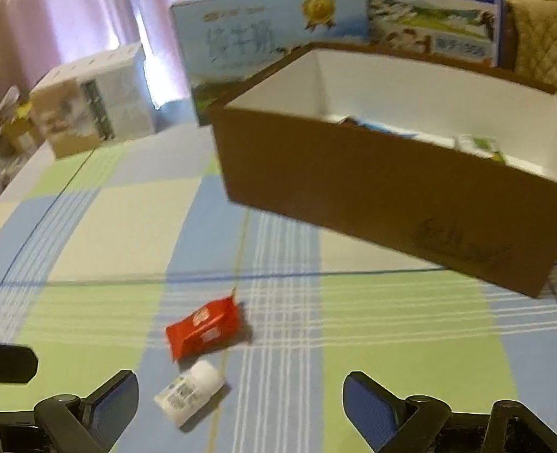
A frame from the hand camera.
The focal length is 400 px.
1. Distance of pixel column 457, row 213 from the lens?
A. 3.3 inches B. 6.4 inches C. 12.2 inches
C.
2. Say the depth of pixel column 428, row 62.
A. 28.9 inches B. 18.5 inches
B.
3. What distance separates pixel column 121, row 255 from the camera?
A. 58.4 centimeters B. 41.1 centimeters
B.
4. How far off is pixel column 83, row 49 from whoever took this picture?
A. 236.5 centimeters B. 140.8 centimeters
B.
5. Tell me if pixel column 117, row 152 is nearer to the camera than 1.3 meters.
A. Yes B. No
A.
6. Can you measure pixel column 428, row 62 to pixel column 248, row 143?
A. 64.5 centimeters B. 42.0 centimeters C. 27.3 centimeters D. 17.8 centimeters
C.
